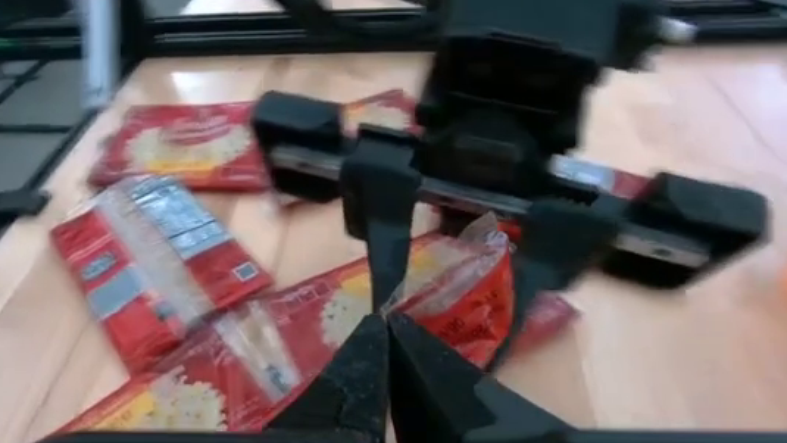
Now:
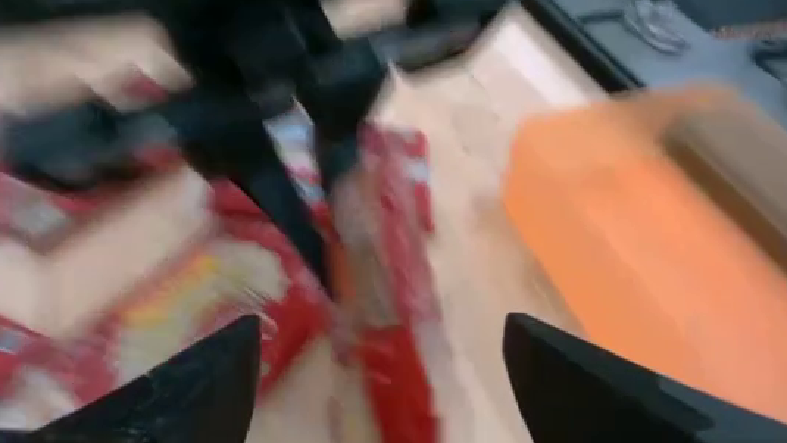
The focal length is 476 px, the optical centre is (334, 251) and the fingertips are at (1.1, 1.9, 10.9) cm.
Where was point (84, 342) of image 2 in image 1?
[300, 290]
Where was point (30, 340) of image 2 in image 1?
[259, 276]
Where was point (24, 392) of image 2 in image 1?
[244, 312]
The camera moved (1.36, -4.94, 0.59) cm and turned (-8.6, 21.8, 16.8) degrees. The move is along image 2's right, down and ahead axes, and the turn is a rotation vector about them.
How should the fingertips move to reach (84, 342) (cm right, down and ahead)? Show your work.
In image 1: (300, 290)
Lens distortion: small
Corrected for the turn = (300, 290) rotated by (8.6, -21.8, -16.8) degrees = (110, 256)
Disparity in y = 256 − 342 = -86 px
Pixels from centre = 256 − 251 = 5 px
Depth = (focal length × move down − pixels from centre × move ahead) / disparity = (476 × (-4.94) − 5 × 0.59) / (-86) = (-2351.44 − 2.95) / (-86) = -2354.39 / (-86) = 27.4 cm
Right of the camera ≈ -14.6 cm
Down from the camera ≈ 5.2 cm
From the fingertips = (right, down, depth) − fingertips = (-14.6, 5.2, 27.4) − (1.1, 1.9, 10.9) = (-15.7, 3.3, 16.5) cm
Between the fingers? no
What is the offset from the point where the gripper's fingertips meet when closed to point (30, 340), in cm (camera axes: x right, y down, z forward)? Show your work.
In image 1: (259, 276)
Lens distortion: small
Corrected for the turn = (259, 276) rotated by (8.6, -21.8, -16.8) degrees = (55, 256)
Disparity in y = 256 − 340 = -84 px
Pixels from centre = 256 − 251 = 5 px
Depth = (focal length × move down − pixels from centre × move ahead) / disparity = (476 × (-4.94) − 5 × 0.59) / (-84) = (-2351.44 − 2.95) / (-84) = -2354.39 / (-84) = 28.0 cm
Right of the camera ≈ -18.1 cm
Down from the camera ≈ 5.3 cm
From the fingertips = (right, down, depth) − fingertips = (-18.1, 5.3, 28.0) − (1.1, 1.9, 10.9) = (-19.2, 3.4, 17.1) cm
Between the fingers? no
